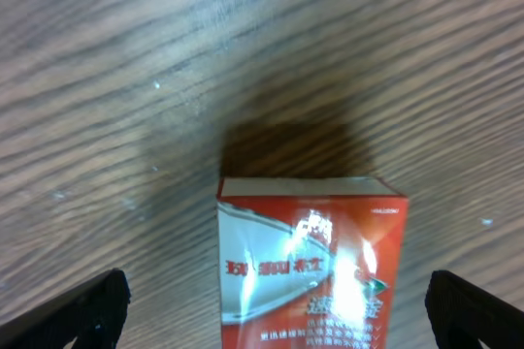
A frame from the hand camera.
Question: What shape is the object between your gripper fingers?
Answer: a rectangular box

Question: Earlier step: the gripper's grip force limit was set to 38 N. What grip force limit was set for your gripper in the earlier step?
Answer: The grip force limit was set to 38 N.

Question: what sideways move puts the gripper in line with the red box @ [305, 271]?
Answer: right by 11mm

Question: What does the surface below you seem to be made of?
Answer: wood, or a wood-look material

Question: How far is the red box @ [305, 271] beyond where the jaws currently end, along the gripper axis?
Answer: 11mm

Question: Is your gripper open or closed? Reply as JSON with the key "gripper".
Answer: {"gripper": "open"}

